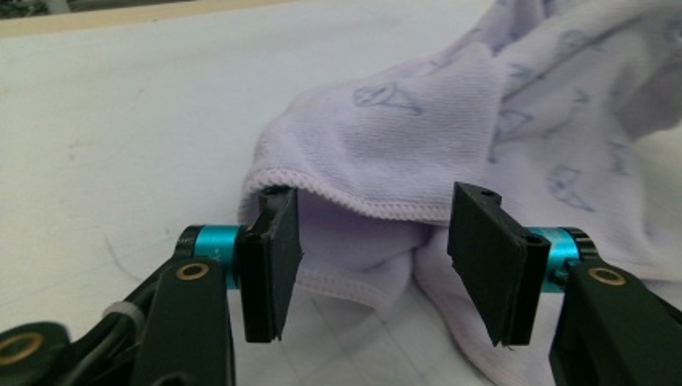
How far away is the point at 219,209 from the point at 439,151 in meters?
0.106

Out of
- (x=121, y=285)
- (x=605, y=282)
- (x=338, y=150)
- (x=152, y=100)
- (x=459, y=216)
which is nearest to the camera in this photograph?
(x=605, y=282)

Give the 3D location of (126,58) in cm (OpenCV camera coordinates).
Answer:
(-14.8, -9.2, 23.8)

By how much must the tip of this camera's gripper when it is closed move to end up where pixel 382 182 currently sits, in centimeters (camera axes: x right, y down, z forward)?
(0.4, -1.1, 0.4)

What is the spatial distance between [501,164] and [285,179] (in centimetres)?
12.7

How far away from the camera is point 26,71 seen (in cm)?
21.5

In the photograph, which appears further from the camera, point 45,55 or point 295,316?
point 45,55

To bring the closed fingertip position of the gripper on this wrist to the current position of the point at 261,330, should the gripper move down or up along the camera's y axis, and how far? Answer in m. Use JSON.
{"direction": "down", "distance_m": 0.023}

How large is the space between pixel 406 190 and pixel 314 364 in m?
0.073

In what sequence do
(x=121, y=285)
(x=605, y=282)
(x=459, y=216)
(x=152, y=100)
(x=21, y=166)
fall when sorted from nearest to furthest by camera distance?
(x=605, y=282)
(x=459, y=216)
(x=121, y=285)
(x=21, y=166)
(x=152, y=100)

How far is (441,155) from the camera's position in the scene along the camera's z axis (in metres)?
0.131

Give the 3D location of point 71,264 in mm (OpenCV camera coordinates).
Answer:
(-110, 29, 141)

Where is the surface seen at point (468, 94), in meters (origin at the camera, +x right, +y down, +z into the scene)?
(0.051, -0.039, 0.138)

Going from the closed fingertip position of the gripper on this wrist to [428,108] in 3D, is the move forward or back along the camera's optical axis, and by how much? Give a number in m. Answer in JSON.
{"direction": "forward", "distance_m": 0.019}

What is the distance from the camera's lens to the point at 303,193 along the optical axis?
0.119 metres

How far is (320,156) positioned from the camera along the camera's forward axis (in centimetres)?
11.2

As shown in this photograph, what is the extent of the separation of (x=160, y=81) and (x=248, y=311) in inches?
8.08

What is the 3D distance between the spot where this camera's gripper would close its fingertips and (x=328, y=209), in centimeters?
1.8

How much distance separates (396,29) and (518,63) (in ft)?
0.623

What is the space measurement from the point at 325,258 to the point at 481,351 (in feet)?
0.218

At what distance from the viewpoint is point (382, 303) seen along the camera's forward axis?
0.144 meters

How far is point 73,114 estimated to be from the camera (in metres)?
0.196

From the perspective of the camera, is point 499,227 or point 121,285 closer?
point 499,227

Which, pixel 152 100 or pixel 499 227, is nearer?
pixel 499 227

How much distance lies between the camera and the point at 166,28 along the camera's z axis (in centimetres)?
27.2

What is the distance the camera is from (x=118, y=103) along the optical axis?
207mm

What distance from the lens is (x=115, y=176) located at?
0.172 metres
